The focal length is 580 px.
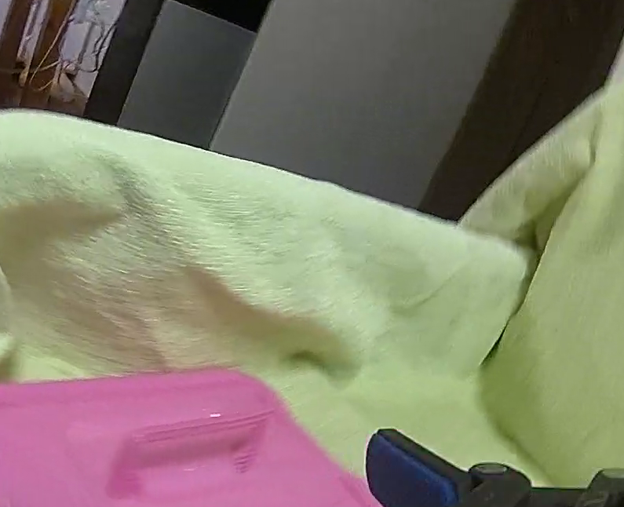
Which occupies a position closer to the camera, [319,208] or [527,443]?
[319,208]

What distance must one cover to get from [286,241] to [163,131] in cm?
133.4

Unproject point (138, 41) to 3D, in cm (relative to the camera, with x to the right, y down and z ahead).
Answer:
(-45.3, -59.1, 147.8)

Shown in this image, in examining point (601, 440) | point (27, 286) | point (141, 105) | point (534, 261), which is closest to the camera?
point (27, 286)

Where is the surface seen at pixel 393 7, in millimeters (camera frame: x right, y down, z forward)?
(304, -819, 1831)

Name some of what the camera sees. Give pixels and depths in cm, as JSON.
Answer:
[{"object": "pink lid", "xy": [183, 496], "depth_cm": 29.3}, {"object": "green-covered sofa", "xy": [191, 260], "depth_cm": 33.1}]

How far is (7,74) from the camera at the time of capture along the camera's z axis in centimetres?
217.7

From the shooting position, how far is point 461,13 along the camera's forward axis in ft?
6.665

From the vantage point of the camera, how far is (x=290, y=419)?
40.4 centimetres

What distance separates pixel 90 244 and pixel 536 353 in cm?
47.2

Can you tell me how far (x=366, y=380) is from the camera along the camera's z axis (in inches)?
22.18

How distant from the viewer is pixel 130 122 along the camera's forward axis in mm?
1530

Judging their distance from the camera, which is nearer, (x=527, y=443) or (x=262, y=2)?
(x=527, y=443)

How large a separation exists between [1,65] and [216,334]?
86.14 inches

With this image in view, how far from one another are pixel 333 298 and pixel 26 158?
249 millimetres

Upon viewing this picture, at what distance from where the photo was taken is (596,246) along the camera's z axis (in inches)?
21.88

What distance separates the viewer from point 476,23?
82.95 inches

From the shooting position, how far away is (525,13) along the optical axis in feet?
7.440
